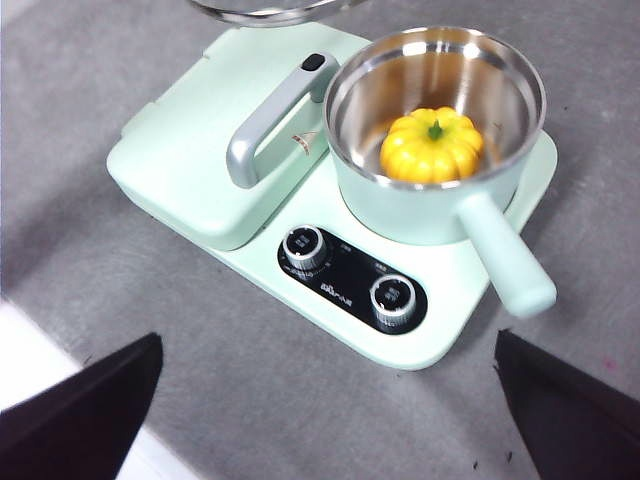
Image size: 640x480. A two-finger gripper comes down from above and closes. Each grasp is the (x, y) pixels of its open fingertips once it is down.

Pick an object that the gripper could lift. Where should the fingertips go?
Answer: [[300, 217], [311, 288]]

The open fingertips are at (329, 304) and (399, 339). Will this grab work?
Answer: No

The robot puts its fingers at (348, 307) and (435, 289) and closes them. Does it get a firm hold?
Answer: Yes

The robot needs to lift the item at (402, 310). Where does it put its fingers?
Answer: [[358, 303], [430, 302]]

